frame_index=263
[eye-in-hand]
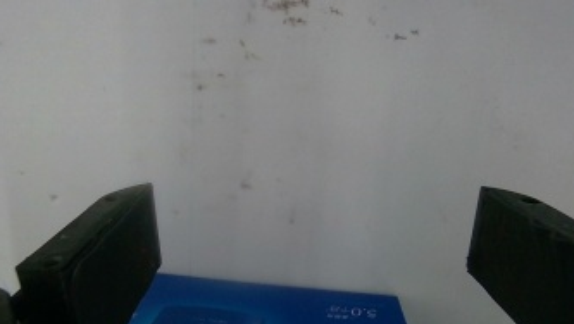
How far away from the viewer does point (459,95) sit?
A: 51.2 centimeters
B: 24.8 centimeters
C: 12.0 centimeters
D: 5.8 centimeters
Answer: B
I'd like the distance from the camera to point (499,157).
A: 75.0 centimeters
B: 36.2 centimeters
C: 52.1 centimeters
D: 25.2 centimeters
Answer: D
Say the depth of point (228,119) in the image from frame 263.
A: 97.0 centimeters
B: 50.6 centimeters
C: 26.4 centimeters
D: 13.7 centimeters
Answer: C
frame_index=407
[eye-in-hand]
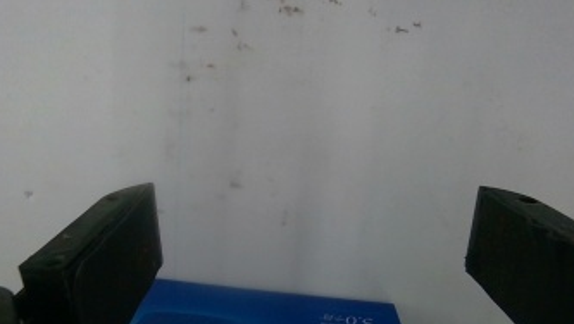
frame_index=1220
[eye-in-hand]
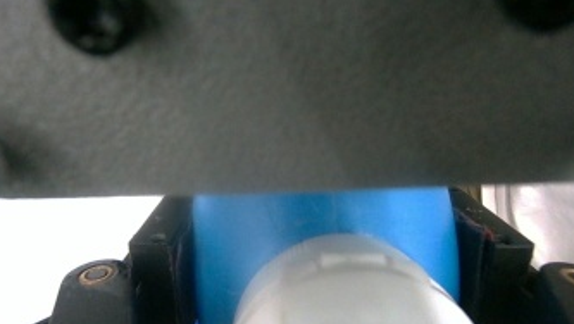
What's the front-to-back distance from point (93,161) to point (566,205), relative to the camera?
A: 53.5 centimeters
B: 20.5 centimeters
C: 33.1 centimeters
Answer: C
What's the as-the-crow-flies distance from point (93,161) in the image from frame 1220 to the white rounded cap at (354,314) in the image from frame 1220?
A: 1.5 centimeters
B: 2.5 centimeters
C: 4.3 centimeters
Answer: C
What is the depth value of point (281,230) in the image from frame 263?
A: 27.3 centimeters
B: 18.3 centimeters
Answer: A
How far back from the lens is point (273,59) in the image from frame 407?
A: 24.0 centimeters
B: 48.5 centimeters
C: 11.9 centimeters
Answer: A
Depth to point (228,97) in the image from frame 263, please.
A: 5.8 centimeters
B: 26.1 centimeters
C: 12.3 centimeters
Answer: B
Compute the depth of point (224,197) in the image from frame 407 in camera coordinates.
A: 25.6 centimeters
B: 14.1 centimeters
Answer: A
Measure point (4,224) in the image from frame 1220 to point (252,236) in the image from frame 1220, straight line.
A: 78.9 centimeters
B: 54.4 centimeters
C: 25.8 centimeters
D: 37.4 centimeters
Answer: D
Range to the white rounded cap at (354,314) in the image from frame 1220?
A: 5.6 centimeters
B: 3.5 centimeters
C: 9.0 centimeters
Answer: A
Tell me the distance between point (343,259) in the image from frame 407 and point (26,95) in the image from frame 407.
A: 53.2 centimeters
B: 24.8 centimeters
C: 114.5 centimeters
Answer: B
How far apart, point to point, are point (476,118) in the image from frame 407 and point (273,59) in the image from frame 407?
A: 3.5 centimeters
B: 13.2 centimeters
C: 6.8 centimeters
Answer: B
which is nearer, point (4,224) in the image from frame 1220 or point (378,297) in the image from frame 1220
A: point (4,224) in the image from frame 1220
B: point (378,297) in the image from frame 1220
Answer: B
